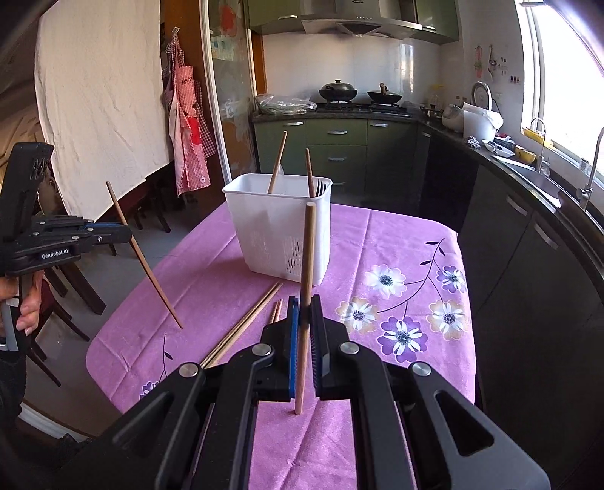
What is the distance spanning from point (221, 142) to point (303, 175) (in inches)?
33.73

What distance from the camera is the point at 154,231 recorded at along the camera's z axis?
1909 mm

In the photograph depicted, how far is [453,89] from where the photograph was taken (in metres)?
1.35

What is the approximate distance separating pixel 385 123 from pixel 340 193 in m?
0.72

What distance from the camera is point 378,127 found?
1.53 meters

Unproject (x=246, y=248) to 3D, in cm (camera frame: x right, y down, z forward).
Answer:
(-8.5, -0.1, 36.5)

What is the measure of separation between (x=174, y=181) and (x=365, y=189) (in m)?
1.88

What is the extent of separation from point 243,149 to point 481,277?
1.68 m

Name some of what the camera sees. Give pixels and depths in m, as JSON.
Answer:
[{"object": "desk", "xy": [226, 271], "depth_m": 0.409}]

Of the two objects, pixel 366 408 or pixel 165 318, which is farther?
pixel 165 318

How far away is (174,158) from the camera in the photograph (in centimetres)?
121.7

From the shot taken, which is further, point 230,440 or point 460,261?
point 460,261

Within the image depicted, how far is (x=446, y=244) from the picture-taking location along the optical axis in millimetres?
419

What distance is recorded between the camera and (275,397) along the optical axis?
0.07m

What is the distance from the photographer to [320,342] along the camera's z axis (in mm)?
84

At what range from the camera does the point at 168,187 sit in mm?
2074

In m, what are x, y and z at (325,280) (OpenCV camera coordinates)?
(0.041, 0.052, 0.375)

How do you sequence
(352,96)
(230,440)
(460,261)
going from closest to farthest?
(230,440), (460,261), (352,96)
